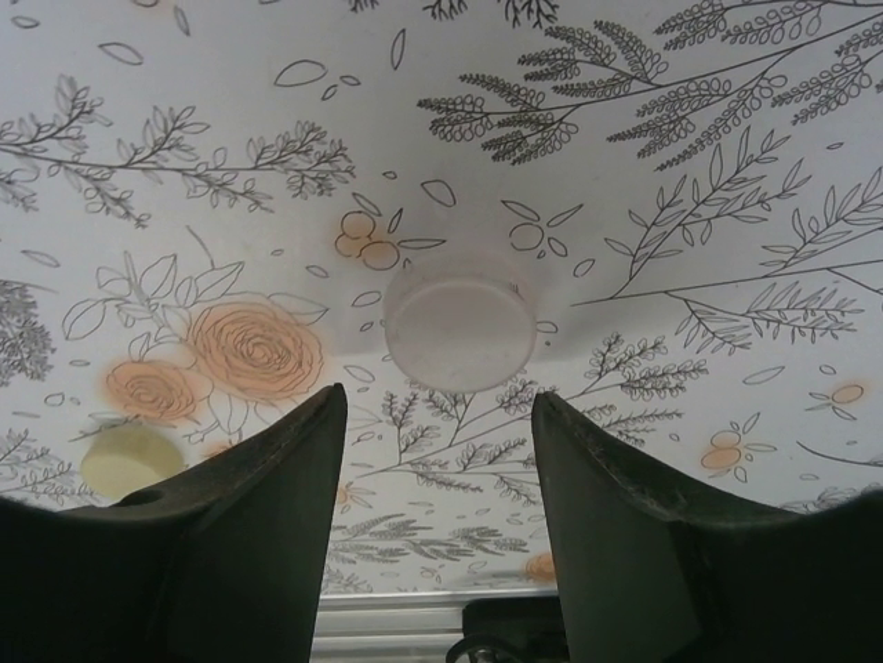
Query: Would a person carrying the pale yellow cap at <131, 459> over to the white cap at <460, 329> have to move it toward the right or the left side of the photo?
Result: Right.
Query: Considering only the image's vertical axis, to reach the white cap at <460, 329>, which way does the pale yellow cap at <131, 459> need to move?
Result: Up.
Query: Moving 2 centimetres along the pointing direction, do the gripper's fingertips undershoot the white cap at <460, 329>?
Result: No.
